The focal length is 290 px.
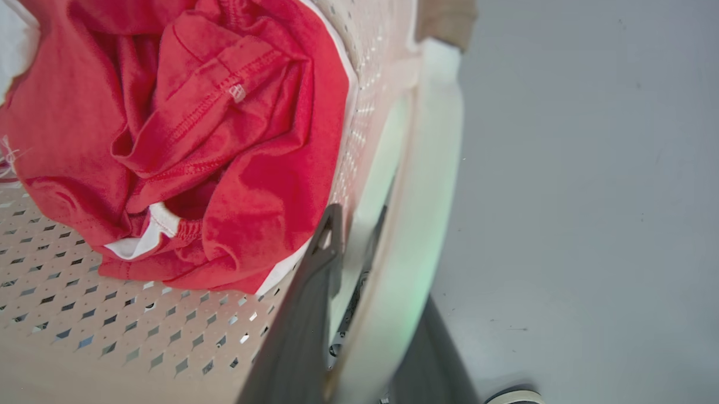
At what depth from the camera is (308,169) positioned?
0.180 m

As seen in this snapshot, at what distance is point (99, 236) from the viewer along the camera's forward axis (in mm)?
176

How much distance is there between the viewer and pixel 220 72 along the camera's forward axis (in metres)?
0.154

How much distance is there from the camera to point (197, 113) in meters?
0.157

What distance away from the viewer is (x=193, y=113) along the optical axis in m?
0.157
